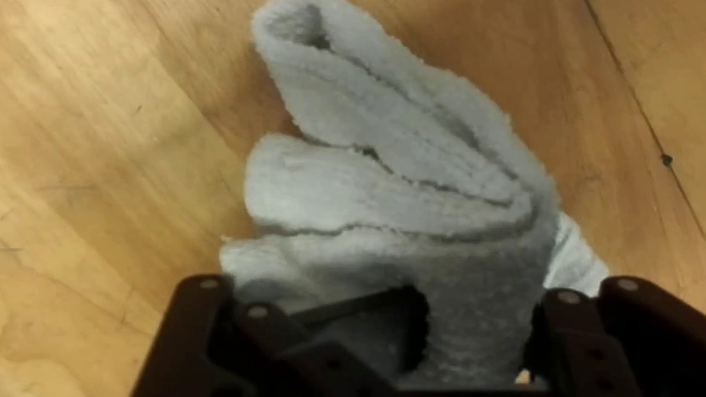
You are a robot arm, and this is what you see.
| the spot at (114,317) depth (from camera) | 23 cm |
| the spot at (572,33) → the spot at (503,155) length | 11 cm |
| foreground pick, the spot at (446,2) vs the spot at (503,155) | the spot at (503,155) |
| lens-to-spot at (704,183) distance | 25 cm |
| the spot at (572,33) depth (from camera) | 22 cm |
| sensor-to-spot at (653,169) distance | 24 cm |
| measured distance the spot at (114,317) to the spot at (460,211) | 18 cm |
